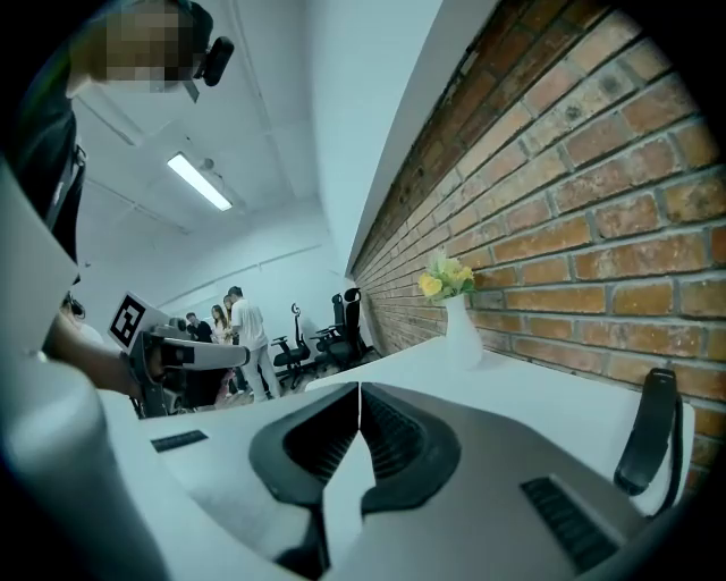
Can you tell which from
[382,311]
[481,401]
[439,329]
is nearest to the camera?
[481,401]

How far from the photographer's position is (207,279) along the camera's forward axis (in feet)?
7.96

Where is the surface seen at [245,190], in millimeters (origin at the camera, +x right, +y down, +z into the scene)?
(-1826, -1583, 2088)

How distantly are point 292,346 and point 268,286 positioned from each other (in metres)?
1.07

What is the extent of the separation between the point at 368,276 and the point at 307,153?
1.84 metres

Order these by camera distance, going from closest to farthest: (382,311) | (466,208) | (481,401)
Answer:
(481,401) < (466,208) < (382,311)

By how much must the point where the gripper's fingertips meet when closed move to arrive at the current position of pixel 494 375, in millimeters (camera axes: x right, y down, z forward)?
(317, 143, 225)

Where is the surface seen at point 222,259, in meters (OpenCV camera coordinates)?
(-2.502, -0.599, 2.497)

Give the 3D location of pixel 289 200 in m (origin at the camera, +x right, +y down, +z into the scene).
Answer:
(-1.350, -1.677, 2.732)

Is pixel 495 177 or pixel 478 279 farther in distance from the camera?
pixel 478 279

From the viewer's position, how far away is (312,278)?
9.048 ft

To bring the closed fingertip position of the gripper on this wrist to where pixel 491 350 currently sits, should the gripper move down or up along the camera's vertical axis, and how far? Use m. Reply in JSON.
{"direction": "down", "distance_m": 0.117}

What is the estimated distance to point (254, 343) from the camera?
173.8 cm

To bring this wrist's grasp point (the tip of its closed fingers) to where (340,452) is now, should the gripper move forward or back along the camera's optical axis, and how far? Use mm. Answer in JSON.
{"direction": "back", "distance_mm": 27}

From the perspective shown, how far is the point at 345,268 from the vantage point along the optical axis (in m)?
2.23

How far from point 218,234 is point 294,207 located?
4.960 feet

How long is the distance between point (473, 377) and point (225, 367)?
49.3 cm

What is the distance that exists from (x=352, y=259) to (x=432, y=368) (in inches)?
58.93

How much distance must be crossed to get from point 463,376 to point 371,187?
0.72 meters

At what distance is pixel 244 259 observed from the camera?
2574 millimetres

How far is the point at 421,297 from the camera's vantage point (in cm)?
80.2

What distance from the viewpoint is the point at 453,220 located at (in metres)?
0.46

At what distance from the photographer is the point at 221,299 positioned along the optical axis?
2470mm

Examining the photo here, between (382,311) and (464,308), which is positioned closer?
(464,308)

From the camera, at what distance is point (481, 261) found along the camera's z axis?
403mm

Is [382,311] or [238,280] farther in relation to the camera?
[238,280]

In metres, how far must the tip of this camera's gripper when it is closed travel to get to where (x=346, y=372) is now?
0.59
